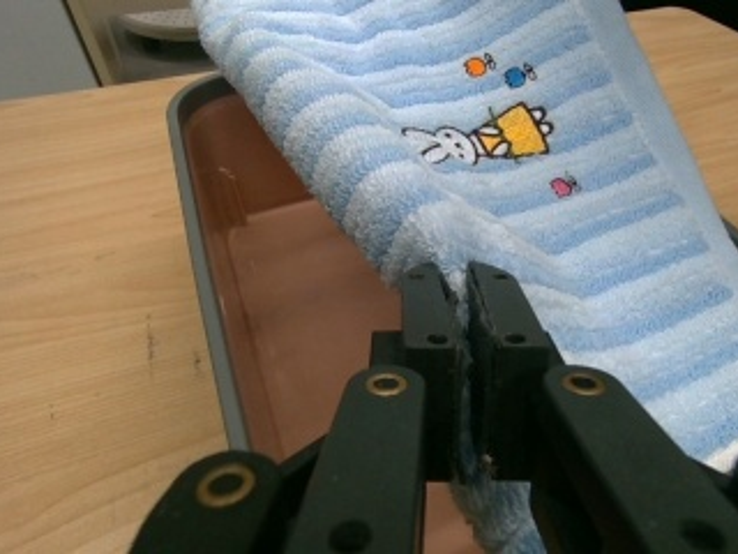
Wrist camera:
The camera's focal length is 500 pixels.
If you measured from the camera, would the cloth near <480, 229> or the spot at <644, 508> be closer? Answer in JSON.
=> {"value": "spot at <644, 508>"}
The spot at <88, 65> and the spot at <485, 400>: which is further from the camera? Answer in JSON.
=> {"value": "spot at <88, 65>"}
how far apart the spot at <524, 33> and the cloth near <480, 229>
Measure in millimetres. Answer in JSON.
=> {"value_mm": 102}
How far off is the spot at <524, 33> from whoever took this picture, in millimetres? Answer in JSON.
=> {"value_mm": 191}
